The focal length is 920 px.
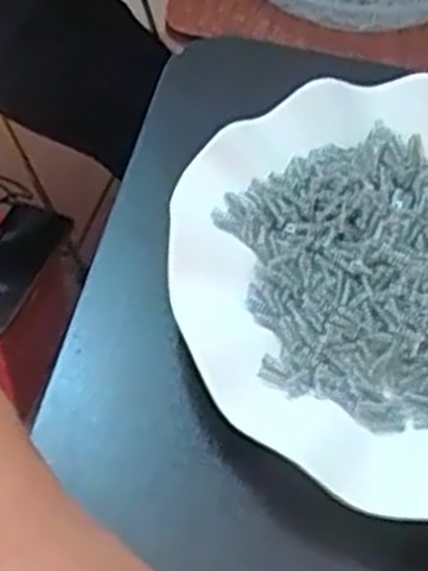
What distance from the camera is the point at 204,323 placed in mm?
313

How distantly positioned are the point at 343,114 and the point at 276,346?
0.360 ft

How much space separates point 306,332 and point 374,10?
1.656 feet

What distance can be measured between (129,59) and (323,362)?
2.262 feet

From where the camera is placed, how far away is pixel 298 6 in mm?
752

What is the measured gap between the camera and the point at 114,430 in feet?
1.04

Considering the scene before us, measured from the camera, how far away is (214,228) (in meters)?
0.33

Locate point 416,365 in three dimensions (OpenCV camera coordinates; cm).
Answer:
(6.9, 2.7, 31.3)

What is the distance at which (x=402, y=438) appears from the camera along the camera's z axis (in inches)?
11.78

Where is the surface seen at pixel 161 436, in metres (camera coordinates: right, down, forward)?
(-0.017, 0.049, 0.310)

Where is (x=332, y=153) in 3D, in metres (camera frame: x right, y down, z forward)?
(0.046, -0.051, 0.350)

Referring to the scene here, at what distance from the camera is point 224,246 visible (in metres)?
0.33

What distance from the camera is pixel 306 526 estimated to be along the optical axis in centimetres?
29.7

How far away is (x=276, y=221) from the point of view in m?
0.34

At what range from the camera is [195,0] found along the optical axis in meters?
0.74

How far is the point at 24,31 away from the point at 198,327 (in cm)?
67.6
